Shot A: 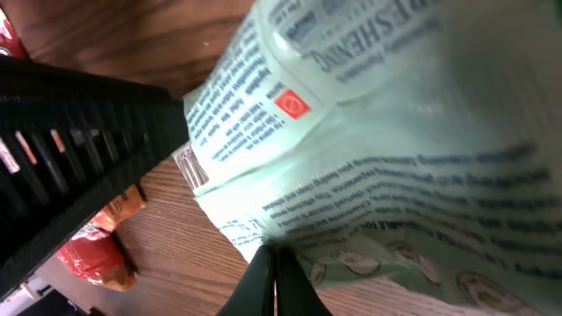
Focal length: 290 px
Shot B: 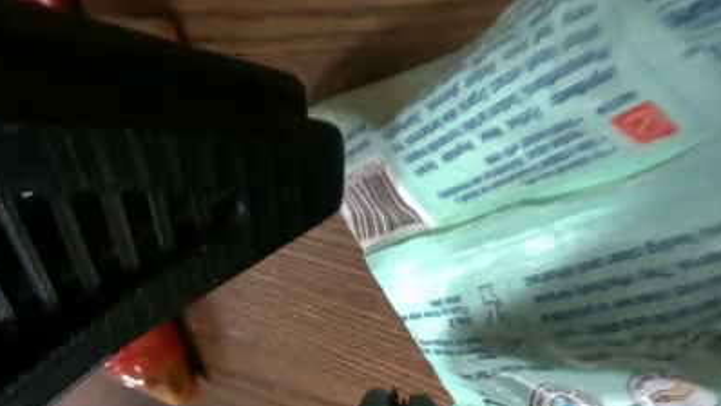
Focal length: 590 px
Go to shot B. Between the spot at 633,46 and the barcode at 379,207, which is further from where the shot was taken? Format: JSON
{"result": "barcode at 379,207"}

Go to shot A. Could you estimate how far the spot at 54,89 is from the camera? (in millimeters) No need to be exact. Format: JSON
{"result_mm": 70}

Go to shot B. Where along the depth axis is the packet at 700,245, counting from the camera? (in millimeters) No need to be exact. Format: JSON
{"result_mm": 64}

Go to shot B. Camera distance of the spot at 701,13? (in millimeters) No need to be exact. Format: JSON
{"result_mm": 50}

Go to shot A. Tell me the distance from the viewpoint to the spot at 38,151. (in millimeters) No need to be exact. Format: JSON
{"result_mm": 73}

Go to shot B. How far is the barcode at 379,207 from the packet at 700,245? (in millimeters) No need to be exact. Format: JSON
{"result_mm": 54}

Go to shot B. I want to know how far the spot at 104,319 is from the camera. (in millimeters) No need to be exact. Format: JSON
{"result_mm": 79}

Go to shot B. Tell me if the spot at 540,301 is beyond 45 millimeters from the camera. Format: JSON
{"result": true}

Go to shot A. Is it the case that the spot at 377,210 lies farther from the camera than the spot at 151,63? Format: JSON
{"result": false}

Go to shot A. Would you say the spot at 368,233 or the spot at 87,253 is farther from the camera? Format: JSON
{"result": "spot at 87,253"}

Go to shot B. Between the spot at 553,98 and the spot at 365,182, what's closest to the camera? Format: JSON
{"result": "spot at 553,98"}

